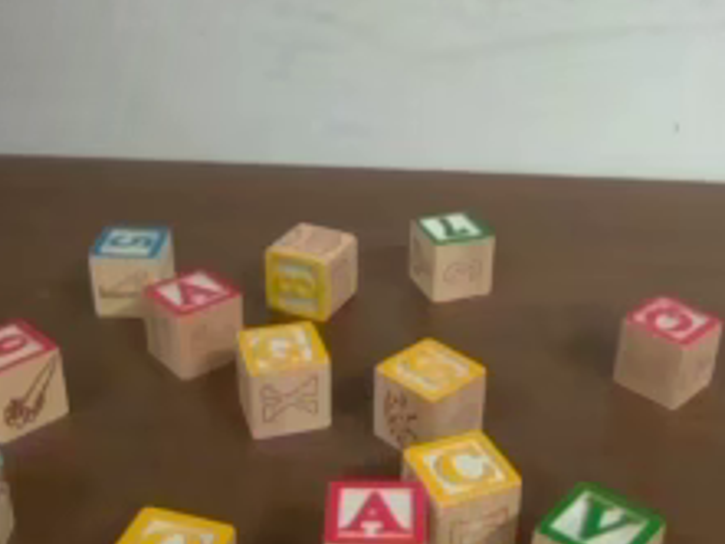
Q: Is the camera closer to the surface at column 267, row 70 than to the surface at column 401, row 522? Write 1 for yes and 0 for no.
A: 0
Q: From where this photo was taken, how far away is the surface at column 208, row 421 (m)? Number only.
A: 0.412
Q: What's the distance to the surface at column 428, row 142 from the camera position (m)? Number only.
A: 0.624
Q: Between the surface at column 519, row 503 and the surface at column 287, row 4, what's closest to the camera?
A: surface at column 519, row 503
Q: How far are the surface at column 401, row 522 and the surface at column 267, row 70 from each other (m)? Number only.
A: 0.354
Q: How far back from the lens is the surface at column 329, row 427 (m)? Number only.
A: 0.410
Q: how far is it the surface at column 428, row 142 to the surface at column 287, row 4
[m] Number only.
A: 0.111
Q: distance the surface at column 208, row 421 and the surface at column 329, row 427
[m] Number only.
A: 0.047
